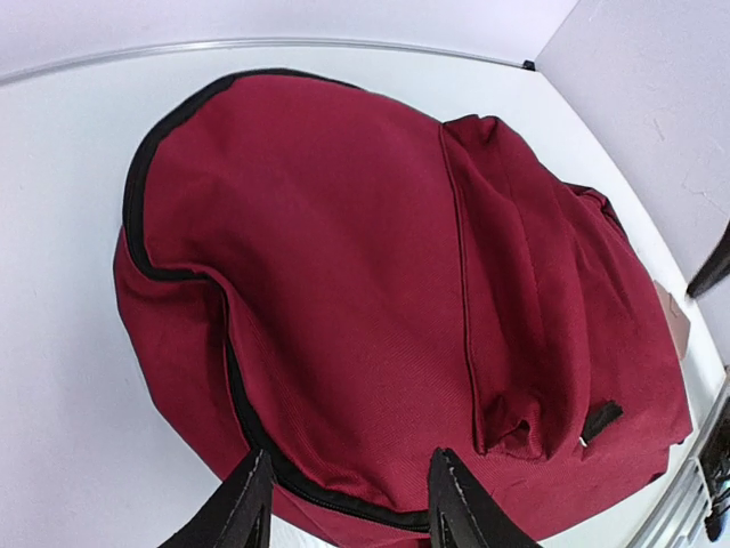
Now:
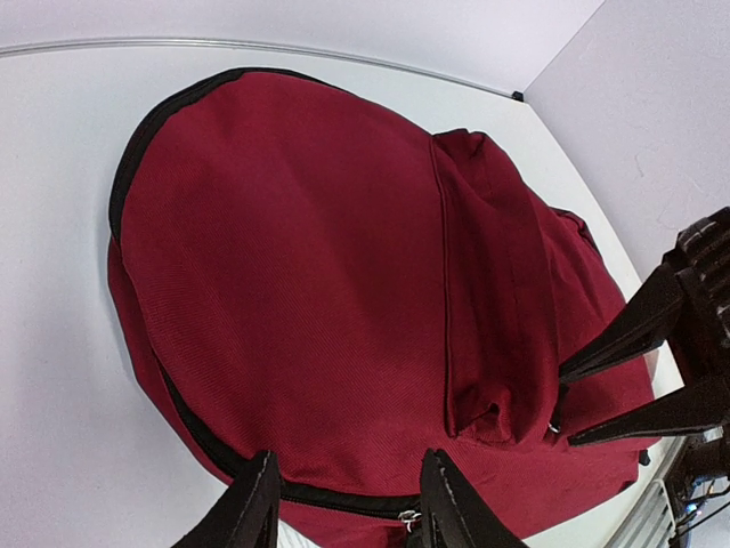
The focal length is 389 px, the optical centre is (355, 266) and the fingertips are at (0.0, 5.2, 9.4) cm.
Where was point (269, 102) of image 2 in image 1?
[265, 109]
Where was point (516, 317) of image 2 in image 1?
[541, 321]
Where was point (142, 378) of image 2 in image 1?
[157, 398]
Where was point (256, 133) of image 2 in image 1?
[253, 145]
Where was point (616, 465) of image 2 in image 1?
[646, 459]
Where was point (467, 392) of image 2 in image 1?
[495, 403]
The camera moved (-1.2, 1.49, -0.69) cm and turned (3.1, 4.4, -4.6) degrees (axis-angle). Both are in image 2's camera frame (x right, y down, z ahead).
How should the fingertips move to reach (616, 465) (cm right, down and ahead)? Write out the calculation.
In image 1: (646, 459)
Lens distortion: too large to triangulate
Depth by eye: about 21.2 cm
Right of the camera: about 18.9 cm
Down from the camera: about 14.4 cm
From the fingertips = (right, down, depth) - fingertips = (18.9, 14.4, 21.2) - (0.0, 5.2, 9.4) = (18.9, 9.2, 11.8) cm
Between the fingers? no
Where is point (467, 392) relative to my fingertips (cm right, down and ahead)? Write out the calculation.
In image 1: (495, 403)
Lens distortion: noticeable, but triangulation still works here
Corrected for the turn = (495, 403) rotated by (-3.1, -4.4, 4.6) degrees = (453, 433)
Parallax in y = 433 - 392 = 41 px
Pixels from centre = 433 - 266 = 167 px
Depth = (focal length * move down - pixels from centre * move ahead) / parallax = (389 * 1.49 - 167 * (-0.69)) / 41 = (579.61 - (-115.23)) / 41 = 694.84 / 41 = 16.9 cm
Right of the camera: about 5.2 cm
Down from the camera: about 5.8 cm
From the fingertips = (right, down, depth) - fingertips = (5.2, 5.8, 16.9) - (0.0, 5.2, 9.4) = (5.2, 0.6, 7.5) cm
Between the fingers? no
